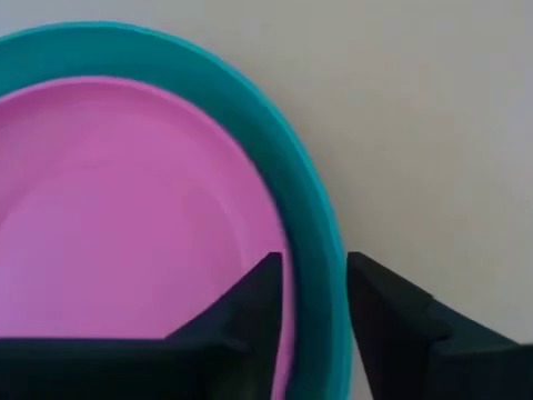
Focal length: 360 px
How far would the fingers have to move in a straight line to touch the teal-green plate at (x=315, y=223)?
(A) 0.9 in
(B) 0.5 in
A
